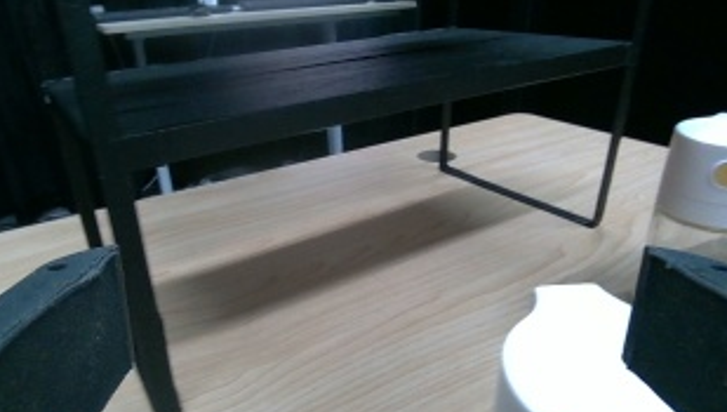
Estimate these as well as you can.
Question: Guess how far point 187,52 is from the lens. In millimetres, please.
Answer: 1696 mm.

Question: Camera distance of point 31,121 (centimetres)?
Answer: 171.2 cm.

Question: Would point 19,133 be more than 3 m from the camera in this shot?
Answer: No.

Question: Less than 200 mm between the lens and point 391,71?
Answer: No.

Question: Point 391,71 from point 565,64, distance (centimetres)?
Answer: 13.2 cm.

